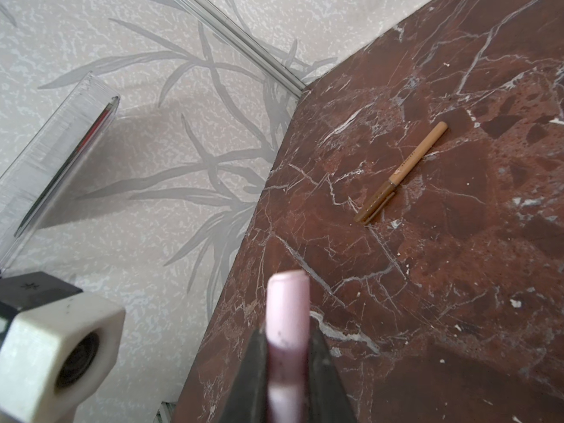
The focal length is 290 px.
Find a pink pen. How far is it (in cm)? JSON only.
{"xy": [286, 318], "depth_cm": 8.1}
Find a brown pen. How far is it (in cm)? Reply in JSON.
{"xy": [383, 194], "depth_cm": 33.2}
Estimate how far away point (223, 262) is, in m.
0.653
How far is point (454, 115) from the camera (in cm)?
31.6
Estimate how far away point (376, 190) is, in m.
0.359
